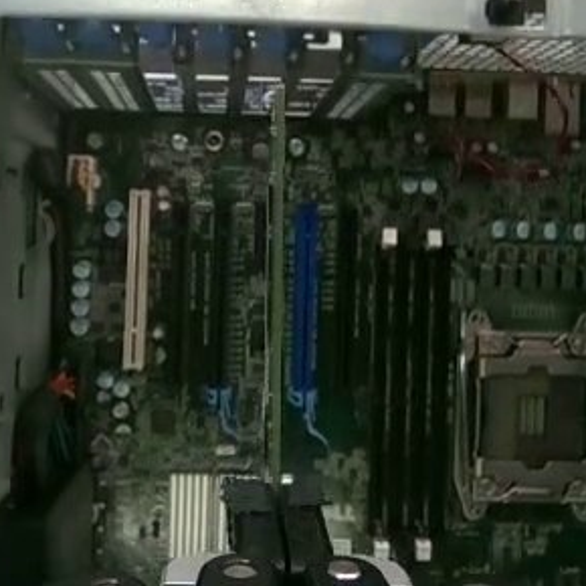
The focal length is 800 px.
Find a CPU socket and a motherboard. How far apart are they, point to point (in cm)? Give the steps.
CPU socket: pixel (534, 423), depth: about 39.0 cm
Motherboard: pixel (427, 308), depth: about 39.4 cm
Difference in the image plane: about 7.7 cm
Depth difference = 39.4 - 39.0 = 0.4 cm
Distance = sqrt(difference in the image plane^2 + depth difference^2) = sqrt(7.7^2 + 0.4^2) = 7.7 cm
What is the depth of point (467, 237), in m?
0.397
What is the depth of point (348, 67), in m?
0.292
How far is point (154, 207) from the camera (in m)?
0.390
